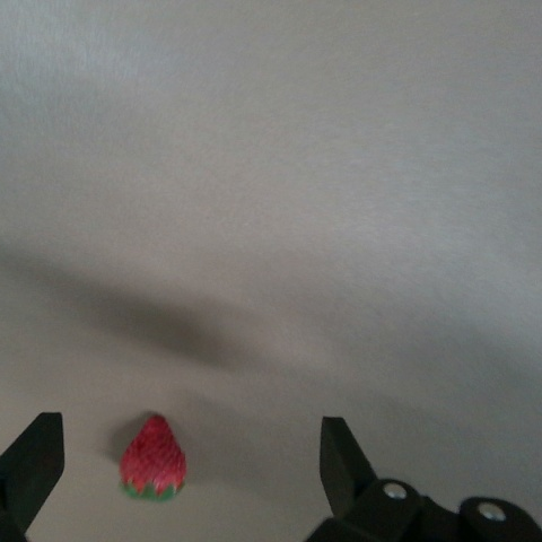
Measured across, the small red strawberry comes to 0.033 meters.
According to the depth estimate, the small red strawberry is 0.209 meters from the camera.
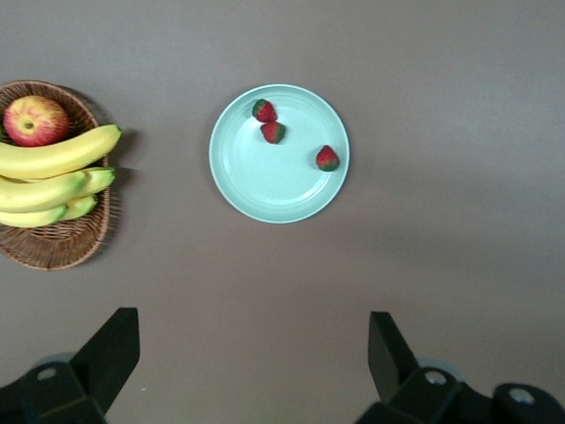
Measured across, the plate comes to 0.201 meters.
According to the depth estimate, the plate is 0.581 meters from the camera.
